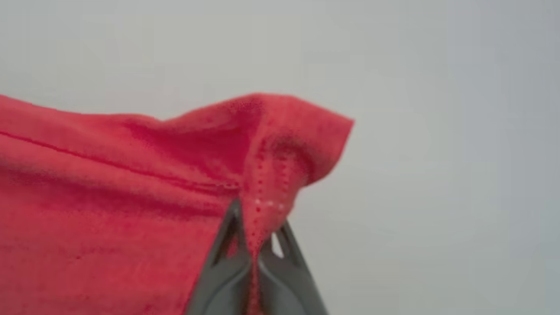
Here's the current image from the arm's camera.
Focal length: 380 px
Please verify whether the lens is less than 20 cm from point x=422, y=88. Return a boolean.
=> false
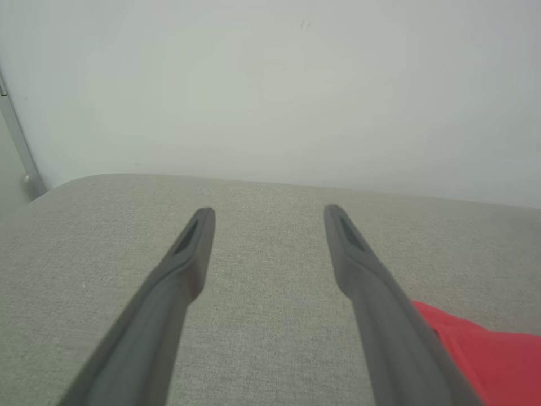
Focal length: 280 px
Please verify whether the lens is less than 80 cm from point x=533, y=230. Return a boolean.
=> true
